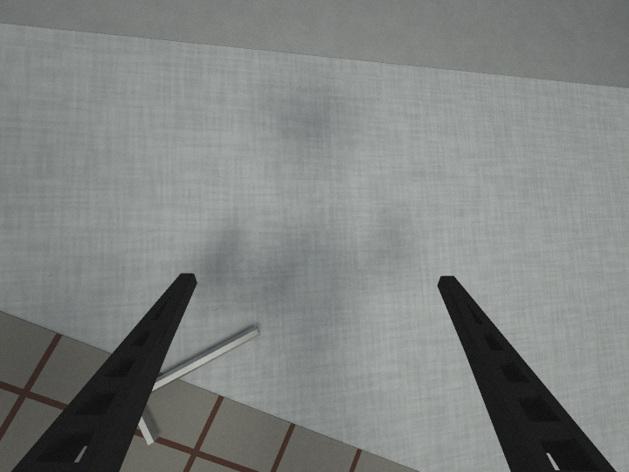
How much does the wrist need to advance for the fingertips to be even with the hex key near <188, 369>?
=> That'd be 0.01 m.
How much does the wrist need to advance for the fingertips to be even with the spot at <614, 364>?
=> That'd be 0.06 m.
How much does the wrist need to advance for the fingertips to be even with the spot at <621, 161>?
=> That'd be 0.20 m.
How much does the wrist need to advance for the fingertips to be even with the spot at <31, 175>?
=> That'd be 0.08 m.
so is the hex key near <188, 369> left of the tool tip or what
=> yep
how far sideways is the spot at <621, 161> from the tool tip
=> Just about 0.30 m right.
